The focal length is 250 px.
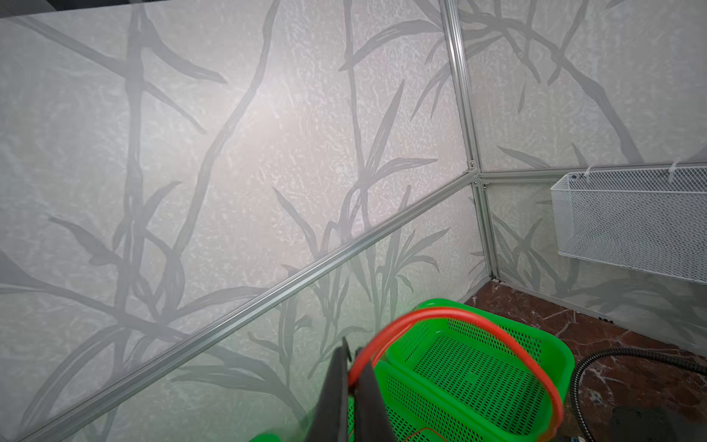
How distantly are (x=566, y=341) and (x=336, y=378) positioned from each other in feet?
2.727

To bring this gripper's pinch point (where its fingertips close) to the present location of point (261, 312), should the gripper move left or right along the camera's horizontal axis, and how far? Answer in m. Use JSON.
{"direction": "left", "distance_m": 0.197}

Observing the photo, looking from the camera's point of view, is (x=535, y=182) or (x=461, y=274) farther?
(x=461, y=274)

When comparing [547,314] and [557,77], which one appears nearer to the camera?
[557,77]

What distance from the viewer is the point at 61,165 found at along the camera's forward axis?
0.397m

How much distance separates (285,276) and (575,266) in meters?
0.832

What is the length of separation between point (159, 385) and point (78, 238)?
30.3 cm

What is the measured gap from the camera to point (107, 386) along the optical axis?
45.5 centimetres

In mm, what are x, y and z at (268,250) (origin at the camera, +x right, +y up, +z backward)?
(-195, -66, -574)

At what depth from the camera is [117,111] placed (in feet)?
1.379

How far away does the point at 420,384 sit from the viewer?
22.12 inches

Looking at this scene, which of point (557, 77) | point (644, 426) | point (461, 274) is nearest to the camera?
point (644, 426)

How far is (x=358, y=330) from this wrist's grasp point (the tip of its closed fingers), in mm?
675

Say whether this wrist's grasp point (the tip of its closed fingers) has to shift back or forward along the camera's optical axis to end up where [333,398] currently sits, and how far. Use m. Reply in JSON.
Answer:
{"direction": "back", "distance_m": 0.026}

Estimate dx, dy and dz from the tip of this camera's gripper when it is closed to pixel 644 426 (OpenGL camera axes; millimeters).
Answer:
(330, -167, -185)

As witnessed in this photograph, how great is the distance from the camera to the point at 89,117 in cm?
40.5

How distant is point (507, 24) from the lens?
630 millimetres

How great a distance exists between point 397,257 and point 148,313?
1.995 feet

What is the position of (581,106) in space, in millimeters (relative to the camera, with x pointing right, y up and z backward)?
(537, 248, -579)

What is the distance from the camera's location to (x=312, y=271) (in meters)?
0.587

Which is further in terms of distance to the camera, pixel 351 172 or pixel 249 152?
pixel 351 172

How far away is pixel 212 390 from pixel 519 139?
3.244ft

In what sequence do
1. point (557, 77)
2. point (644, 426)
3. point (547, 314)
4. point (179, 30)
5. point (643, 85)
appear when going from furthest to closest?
1. point (547, 314)
2. point (557, 77)
3. point (643, 85)
4. point (179, 30)
5. point (644, 426)

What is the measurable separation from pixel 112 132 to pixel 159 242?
0.191 metres

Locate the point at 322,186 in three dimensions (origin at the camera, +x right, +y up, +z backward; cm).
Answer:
(-7.4, 7.7, -61.8)

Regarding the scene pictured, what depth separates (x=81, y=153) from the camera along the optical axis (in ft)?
1.332

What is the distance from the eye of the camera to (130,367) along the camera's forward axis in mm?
470
